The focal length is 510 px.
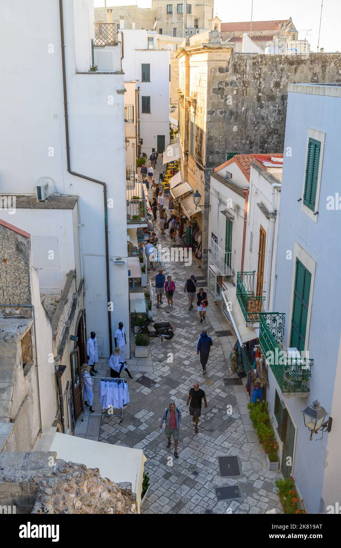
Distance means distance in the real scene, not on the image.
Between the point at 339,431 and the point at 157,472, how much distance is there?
4.57 meters

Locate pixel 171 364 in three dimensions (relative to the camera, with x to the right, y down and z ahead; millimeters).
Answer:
(29, 2612, 14767)

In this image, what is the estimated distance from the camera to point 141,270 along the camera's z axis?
1878 cm

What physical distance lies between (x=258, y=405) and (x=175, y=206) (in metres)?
19.4

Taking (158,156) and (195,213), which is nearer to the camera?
(195,213)

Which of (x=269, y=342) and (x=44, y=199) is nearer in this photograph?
(x=269, y=342)

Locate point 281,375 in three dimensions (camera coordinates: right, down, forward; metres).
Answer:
(1.87, 1.71, 8.58)

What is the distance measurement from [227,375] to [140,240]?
9.99m

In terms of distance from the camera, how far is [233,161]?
16.9 m

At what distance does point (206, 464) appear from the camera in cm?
1084

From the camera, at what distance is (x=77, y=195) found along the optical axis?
538 inches

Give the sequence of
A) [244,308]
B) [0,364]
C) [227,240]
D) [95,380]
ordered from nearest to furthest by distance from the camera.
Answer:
[0,364] → [244,308] → [95,380] → [227,240]

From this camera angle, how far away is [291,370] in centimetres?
851

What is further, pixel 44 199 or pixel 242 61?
pixel 242 61

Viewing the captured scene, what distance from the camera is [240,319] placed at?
12.9 metres

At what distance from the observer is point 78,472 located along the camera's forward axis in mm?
4716

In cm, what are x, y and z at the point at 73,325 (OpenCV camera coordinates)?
(-228, 122, 1199)

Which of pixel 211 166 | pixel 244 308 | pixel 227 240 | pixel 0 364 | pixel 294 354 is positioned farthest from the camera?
pixel 211 166

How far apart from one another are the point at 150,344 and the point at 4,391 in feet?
31.7

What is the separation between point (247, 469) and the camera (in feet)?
34.9

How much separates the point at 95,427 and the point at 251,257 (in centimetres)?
592

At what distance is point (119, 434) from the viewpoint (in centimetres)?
1171

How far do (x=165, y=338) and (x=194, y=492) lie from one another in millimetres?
6572
